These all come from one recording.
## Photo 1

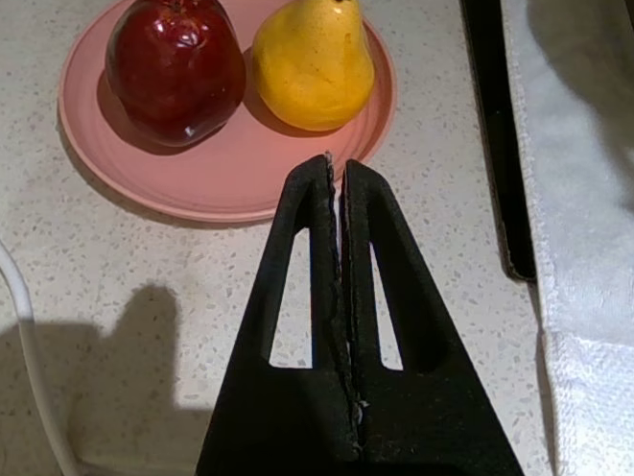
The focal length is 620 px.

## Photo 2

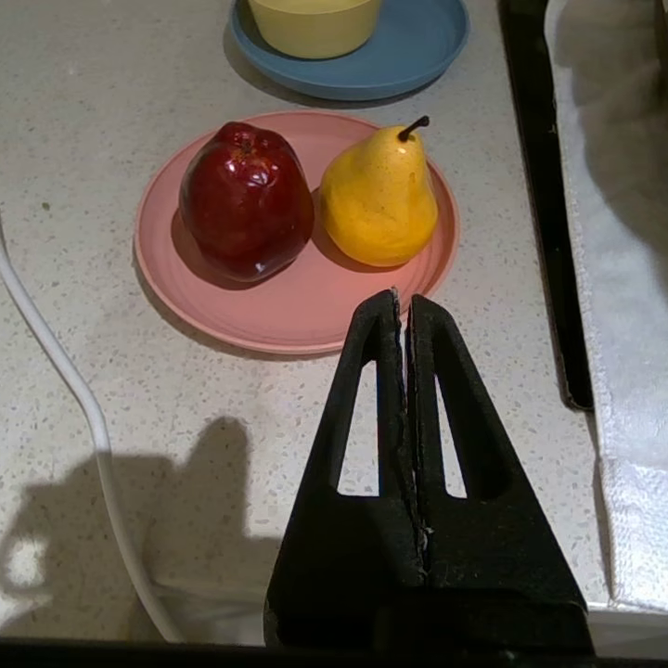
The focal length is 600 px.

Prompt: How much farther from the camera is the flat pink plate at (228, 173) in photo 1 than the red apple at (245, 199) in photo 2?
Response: 5 centimetres

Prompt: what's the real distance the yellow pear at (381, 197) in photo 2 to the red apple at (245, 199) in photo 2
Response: 7 centimetres

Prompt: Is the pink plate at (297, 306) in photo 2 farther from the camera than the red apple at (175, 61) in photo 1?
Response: yes

